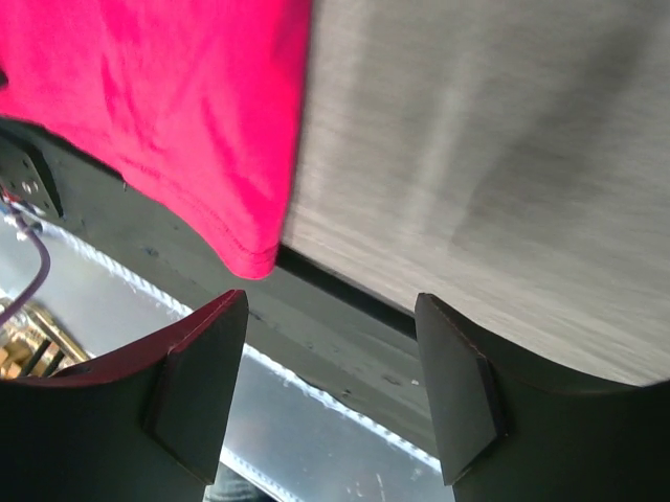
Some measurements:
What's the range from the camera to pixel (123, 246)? The camera is 31.8 centimetres from pixel (123, 246).
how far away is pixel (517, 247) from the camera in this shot The depth is 14.7 centimetres.
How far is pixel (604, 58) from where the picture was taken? 10.1 centimetres from the camera.
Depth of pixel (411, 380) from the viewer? It's roughly 23.4 centimetres from the lens.
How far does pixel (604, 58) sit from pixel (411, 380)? I get 18.2 centimetres.
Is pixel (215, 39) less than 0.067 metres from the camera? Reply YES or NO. NO
